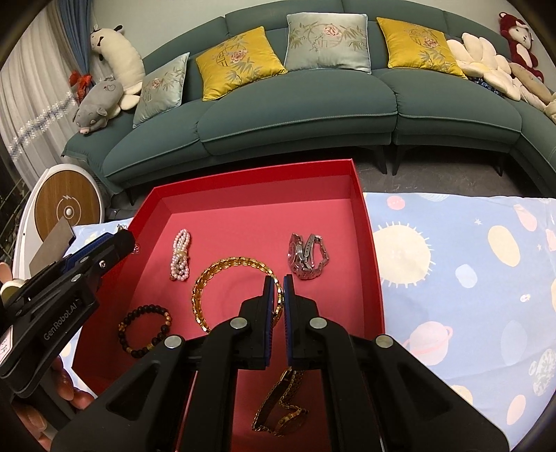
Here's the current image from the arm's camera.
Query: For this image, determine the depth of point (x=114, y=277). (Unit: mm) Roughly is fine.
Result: About 171 mm
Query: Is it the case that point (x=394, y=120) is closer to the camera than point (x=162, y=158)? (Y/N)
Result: Y
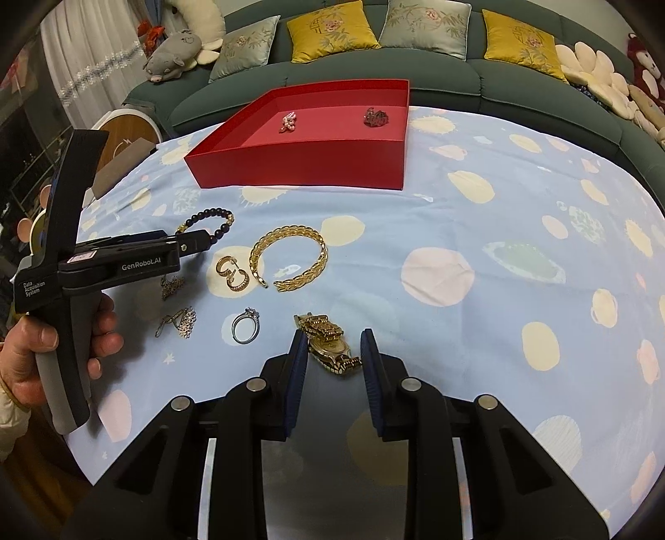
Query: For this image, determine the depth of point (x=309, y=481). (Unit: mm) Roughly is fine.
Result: About 98 mm
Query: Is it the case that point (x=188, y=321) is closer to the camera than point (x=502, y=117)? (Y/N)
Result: Y
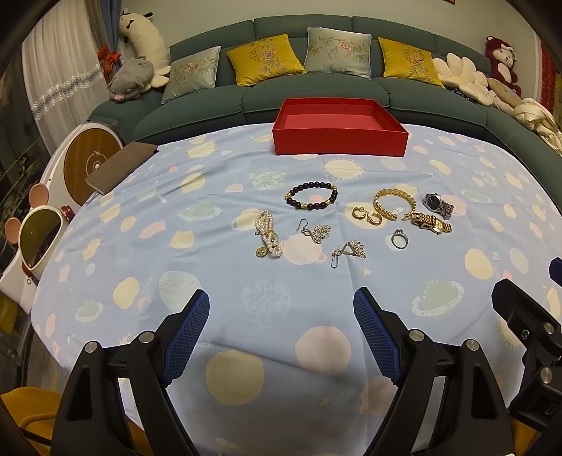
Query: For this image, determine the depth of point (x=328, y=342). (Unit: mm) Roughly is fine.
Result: About 164 mm
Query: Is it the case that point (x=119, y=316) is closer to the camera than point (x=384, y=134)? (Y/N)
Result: Y
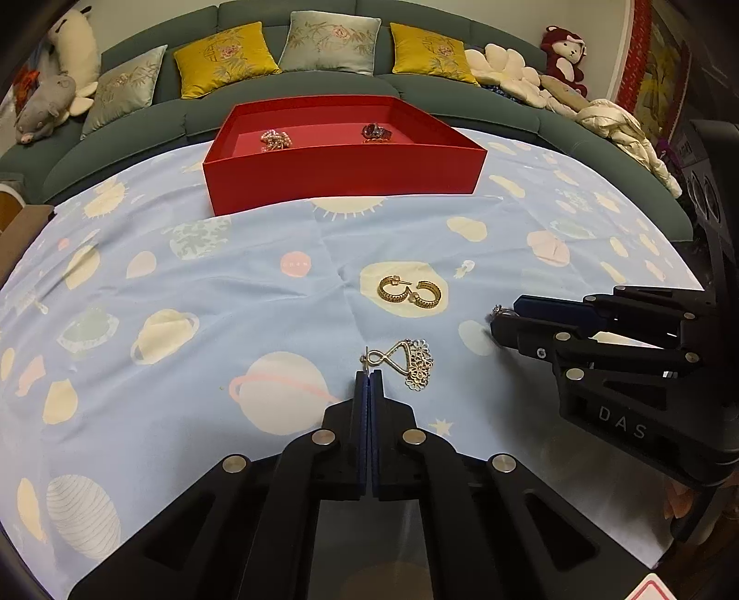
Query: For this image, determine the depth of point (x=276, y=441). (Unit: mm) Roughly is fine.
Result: About 108 mm
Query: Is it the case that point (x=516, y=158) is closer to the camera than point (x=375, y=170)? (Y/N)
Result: N
